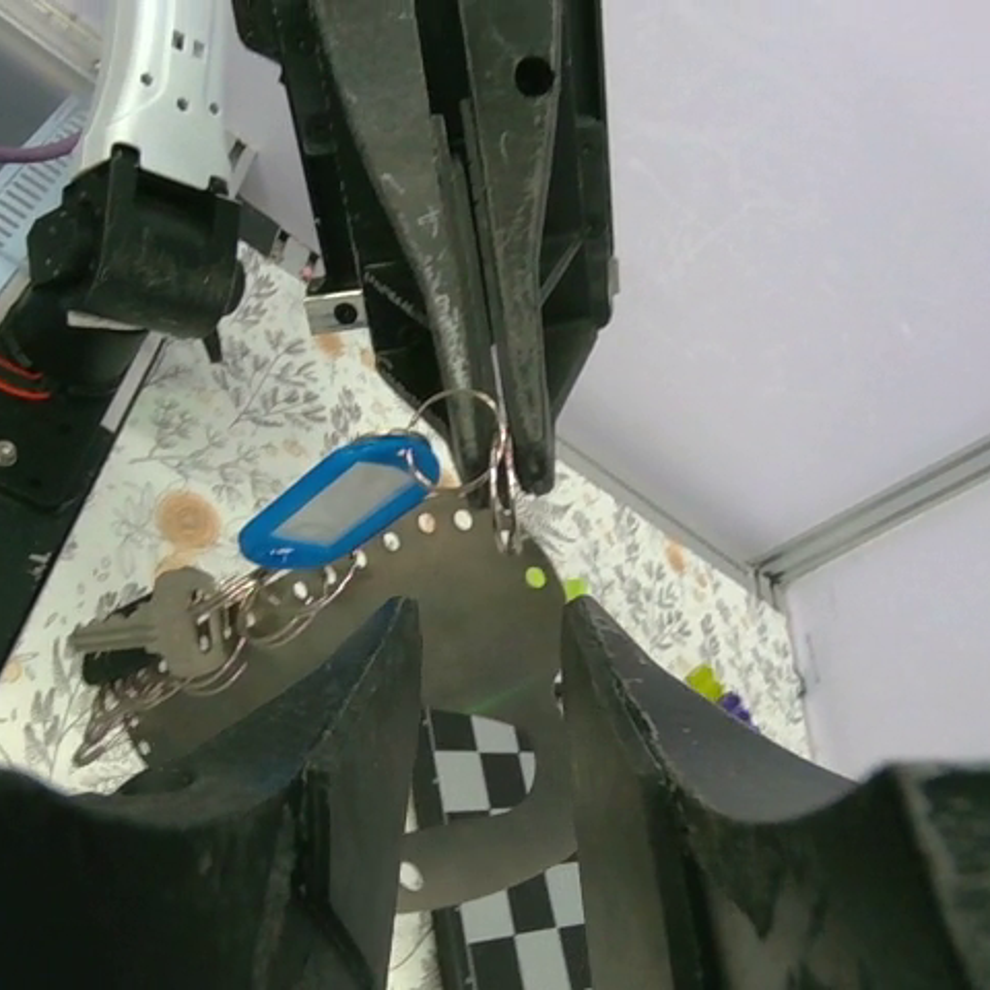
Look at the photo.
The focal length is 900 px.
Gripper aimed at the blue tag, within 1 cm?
No.
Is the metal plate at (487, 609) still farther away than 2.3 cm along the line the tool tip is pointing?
No.
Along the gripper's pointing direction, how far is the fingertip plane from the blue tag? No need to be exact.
About 2 cm.
